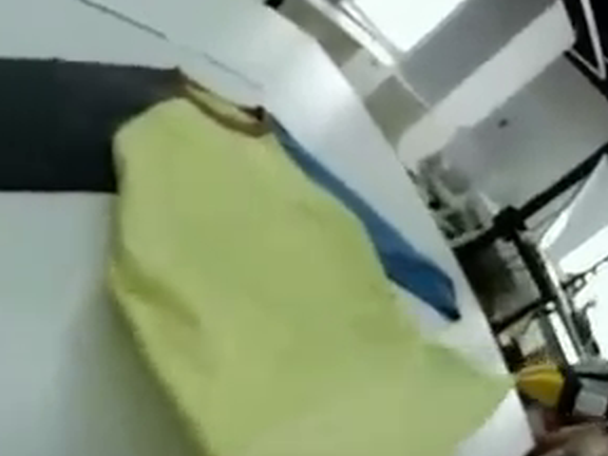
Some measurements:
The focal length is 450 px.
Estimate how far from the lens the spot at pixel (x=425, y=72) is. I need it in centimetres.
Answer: Maybe 431.8 centimetres.
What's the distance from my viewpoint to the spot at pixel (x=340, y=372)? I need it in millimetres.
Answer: Somewhere near 316 millimetres.
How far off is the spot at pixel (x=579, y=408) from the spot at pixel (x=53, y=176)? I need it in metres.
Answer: I get 0.457 metres.
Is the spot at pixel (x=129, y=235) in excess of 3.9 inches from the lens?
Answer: Yes.
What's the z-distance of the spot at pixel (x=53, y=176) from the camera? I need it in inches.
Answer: Somewhere near 9.3 inches.
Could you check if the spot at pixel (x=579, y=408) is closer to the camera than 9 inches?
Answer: No.
